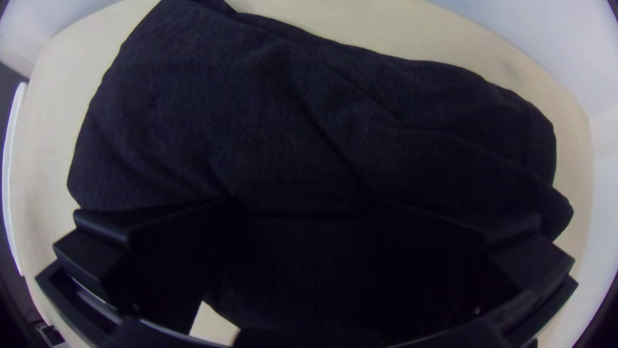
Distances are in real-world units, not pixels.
The estimated distance from the spot at pixel (x=442, y=196) to the spot at pixel (x=470, y=182) is 2.0cm.
The estimated distance from the spot at pixel (x=309, y=96) to the spot at pixel (x=235, y=65) is 3.9cm.
The estimated distance from the spot at pixel (x=299, y=233) to the spot at pixel (x=354, y=290) is 3.8cm.
